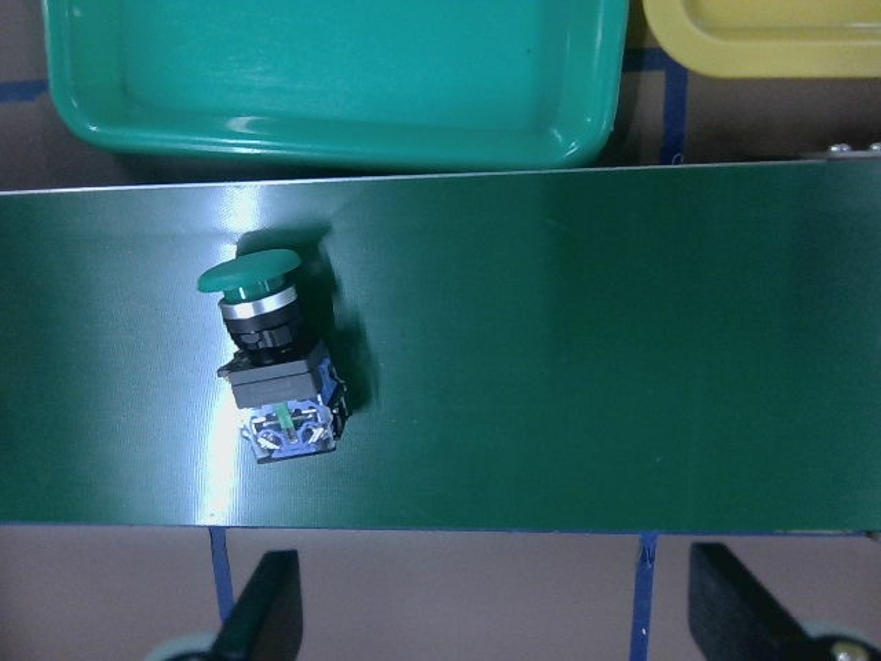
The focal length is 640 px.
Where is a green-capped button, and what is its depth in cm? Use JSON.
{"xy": [252, 276], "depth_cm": 22.6}
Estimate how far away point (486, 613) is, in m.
0.371
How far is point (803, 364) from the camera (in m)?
0.245
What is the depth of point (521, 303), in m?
0.249
